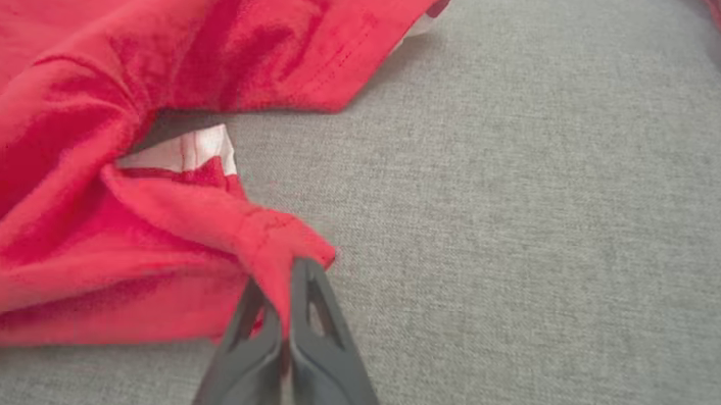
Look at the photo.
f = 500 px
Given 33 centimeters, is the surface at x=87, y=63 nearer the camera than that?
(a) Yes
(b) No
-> a
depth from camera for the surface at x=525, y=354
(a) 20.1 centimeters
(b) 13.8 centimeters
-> b
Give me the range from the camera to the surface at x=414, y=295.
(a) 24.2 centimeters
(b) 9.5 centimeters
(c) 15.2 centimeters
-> c
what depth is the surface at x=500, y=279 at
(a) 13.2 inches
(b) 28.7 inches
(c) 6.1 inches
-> c
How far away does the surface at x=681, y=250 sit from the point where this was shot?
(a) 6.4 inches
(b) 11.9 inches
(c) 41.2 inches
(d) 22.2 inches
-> a
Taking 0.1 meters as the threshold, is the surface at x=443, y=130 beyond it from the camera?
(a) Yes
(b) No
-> a
